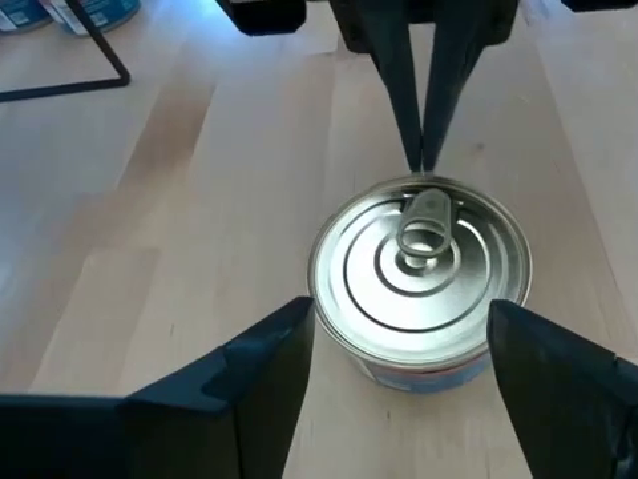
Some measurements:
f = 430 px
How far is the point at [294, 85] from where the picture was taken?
313 mm.
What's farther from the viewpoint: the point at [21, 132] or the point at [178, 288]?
The point at [21, 132].
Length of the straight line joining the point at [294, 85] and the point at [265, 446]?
283 mm.
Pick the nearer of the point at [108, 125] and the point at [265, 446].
The point at [265, 446].
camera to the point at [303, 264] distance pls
225 mm.
